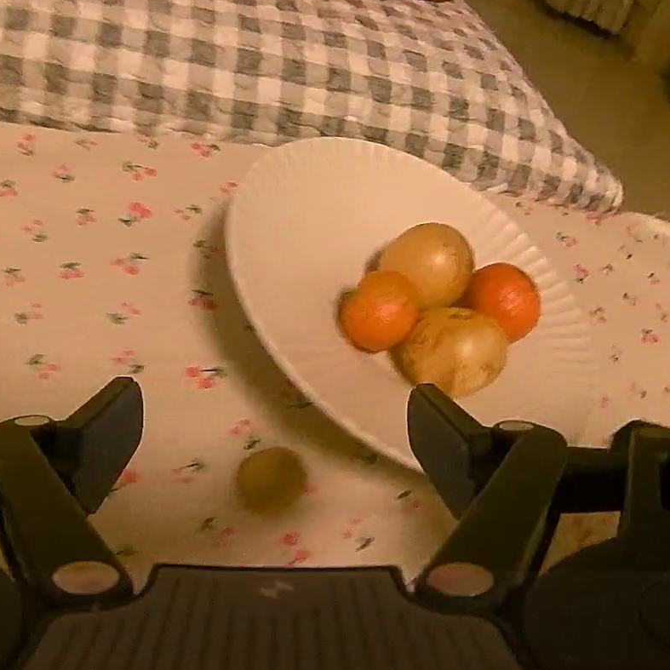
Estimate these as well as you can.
Query: Width of the small greenish fruit please. Answer in centimeters.
Result: 3.1
Query: Distance between the small greenish fruit seen at (271, 479) and the white ribbed plate seen at (294, 228) please
Answer in centimeters.
Result: 13.5
Query: The small greenish fruit and the white ribbed plate: which one is nearer to the camera?
Result: small greenish fruit
